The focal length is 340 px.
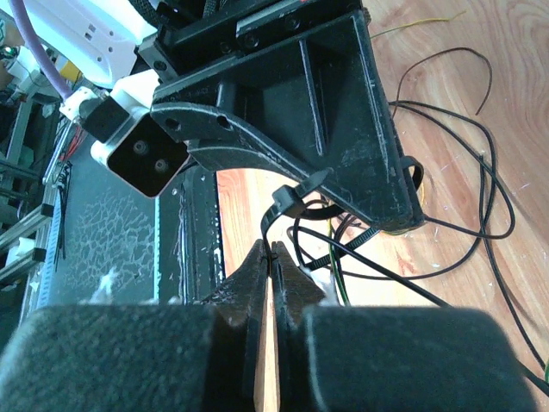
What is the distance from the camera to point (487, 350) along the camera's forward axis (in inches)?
1.24

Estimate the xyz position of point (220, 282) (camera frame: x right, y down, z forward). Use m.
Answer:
(-0.067, 0.094, 0.412)

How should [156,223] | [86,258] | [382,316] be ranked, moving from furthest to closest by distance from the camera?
[86,258] > [156,223] > [382,316]

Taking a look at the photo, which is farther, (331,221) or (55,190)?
(55,190)

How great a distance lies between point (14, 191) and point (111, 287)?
3.26 meters

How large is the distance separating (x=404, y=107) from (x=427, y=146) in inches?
1.98

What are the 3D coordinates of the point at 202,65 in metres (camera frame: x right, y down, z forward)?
(-0.034, -0.067, 0.159)

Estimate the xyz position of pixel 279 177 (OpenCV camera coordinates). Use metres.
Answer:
(0.006, -0.034, 0.405)

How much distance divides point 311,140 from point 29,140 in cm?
456.6

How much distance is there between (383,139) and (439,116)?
0.24 metres

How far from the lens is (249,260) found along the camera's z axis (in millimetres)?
115

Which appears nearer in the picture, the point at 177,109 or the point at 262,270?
the point at 262,270

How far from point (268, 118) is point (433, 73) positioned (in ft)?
0.88

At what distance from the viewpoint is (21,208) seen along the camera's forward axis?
294.8 cm

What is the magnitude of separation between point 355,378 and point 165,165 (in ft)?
0.64

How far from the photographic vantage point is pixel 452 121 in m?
0.30

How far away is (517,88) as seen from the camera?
0.926 ft

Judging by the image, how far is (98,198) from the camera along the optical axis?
666 mm

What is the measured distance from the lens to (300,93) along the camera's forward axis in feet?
0.45

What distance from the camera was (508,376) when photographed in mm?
30

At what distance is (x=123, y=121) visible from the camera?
186 mm

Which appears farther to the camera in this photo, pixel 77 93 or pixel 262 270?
pixel 77 93

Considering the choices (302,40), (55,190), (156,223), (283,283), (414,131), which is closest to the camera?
(283,283)
